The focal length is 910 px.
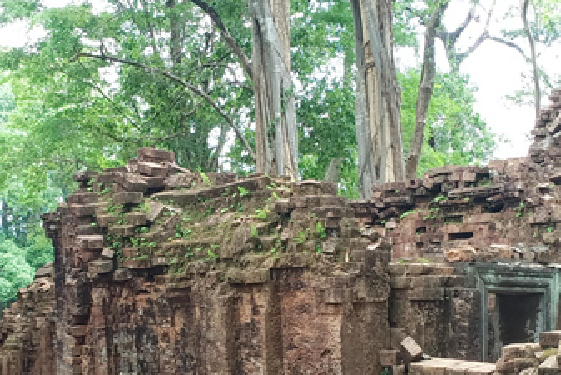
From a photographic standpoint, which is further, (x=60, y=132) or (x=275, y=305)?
(x=60, y=132)

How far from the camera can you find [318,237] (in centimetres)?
887

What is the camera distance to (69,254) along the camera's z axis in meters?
11.7

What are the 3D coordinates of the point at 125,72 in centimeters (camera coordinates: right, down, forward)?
(-408, -301, 2400)

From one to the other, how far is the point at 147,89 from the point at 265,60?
6550 mm

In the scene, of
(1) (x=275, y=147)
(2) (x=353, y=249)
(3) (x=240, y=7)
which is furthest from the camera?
(3) (x=240, y=7)

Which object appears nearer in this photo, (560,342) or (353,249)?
(560,342)

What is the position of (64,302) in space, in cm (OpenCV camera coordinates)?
(-281, 149, 1165)

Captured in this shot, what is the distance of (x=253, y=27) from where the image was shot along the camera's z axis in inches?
710

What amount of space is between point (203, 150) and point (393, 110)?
8.97m

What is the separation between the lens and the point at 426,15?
23.5 m

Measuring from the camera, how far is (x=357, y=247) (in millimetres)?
8801

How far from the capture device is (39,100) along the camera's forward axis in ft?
92.1

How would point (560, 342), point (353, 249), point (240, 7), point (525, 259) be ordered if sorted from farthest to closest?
point (240, 7) → point (525, 259) → point (353, 249) → point (560, 342)

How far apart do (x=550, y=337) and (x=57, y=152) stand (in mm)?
19672

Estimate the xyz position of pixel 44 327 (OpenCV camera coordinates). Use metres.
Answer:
(-5.44, 3.22, 20.64)

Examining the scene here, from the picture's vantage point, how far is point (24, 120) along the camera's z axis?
27.2m

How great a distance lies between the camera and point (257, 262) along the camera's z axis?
9.13 m

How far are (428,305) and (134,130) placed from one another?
54.7 ft

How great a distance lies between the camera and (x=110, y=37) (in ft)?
78.4

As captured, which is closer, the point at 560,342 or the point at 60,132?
the point at 560,342

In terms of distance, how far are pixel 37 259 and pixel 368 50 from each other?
22.4 meters

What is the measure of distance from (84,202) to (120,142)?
12277 mm
